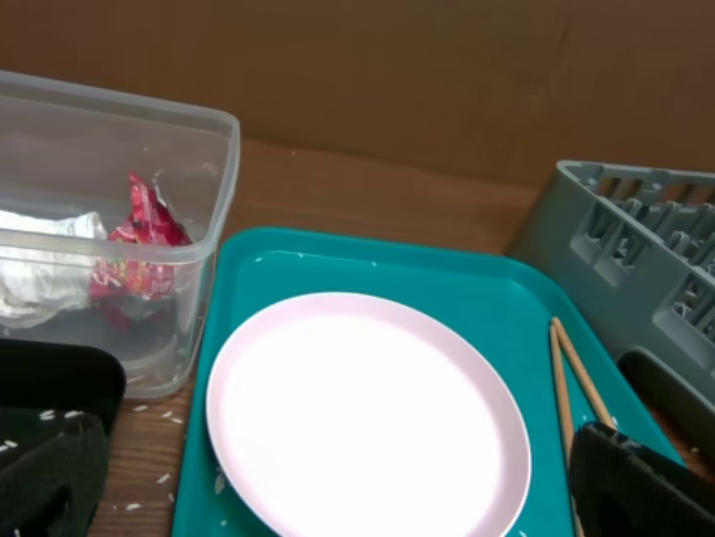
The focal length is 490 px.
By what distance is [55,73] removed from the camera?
0.534m

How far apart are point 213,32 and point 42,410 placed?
17.07 inches

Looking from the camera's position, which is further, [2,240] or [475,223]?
[475,223]

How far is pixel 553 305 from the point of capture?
43.4cm

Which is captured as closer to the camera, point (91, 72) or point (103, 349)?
point (103, 349)

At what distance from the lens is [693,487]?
0.225 feet

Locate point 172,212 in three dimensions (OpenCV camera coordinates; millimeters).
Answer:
(-132, -40, 339)

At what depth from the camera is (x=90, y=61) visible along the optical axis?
1.736 ft

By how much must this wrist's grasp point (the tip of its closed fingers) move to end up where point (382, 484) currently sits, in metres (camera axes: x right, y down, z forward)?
(0.017, 0.080, 0.161)

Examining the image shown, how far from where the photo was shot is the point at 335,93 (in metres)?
0.573

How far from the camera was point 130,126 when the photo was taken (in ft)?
1.132

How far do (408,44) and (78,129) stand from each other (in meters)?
0.365

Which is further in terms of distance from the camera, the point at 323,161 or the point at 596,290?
the point at 323,161

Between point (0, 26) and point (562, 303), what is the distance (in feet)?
2.089

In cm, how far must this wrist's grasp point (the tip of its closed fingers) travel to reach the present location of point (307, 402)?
19.9

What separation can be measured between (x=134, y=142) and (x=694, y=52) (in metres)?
0.637

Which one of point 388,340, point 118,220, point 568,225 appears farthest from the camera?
point 568,225

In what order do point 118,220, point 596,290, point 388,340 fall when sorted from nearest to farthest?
point 388,340
point 118,220
point 596,290

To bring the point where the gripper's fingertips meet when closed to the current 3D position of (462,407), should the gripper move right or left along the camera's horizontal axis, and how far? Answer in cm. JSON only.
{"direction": "right", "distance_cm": 7.1}

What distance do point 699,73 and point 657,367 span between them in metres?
0.443

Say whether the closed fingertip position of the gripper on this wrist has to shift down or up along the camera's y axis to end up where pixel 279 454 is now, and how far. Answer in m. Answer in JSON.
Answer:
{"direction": "down", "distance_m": 0.065}

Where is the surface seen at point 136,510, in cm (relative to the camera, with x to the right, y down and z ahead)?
(-10.4, 11.4, 22.2)

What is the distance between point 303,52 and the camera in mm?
543

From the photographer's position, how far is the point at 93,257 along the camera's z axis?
209 millimetres

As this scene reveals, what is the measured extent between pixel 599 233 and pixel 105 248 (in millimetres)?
383

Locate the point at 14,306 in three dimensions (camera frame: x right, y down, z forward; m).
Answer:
(-0.175, 0.019, 0.238)

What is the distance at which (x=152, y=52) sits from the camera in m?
0.529
